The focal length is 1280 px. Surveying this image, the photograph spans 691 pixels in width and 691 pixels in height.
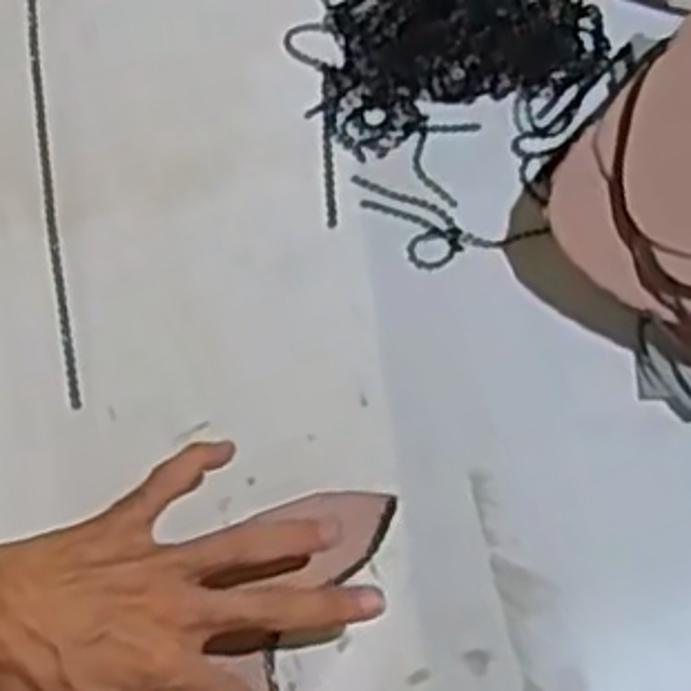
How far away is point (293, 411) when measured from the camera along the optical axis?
0.656 metres

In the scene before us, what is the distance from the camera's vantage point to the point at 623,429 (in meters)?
0.663

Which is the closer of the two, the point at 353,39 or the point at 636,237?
the point at 636,237

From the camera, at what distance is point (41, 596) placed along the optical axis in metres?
0.526

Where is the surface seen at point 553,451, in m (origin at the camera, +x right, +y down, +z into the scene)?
(0.105, 0.052, 0.660)

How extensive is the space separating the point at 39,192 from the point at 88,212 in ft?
0.094

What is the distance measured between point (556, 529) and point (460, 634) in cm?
7.1

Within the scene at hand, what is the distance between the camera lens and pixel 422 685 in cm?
61.9

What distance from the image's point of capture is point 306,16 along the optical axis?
0.716 metres

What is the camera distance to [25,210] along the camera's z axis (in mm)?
671

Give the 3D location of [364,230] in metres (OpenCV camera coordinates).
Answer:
(0.010, -0.062, 0.684)

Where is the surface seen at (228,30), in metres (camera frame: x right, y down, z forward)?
(-0.066, -0.179, 0.710)

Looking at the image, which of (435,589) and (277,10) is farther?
(277,10)

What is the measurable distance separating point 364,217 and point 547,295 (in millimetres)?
105

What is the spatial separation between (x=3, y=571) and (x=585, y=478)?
292 millimetres

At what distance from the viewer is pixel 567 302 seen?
0.678 metres

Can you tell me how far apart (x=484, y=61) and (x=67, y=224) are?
0.246 m

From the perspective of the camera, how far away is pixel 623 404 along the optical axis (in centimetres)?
66.6

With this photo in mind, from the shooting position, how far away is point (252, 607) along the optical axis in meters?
0.563

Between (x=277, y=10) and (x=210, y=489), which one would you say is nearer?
(x=210, y=489)

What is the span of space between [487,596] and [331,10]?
330mm
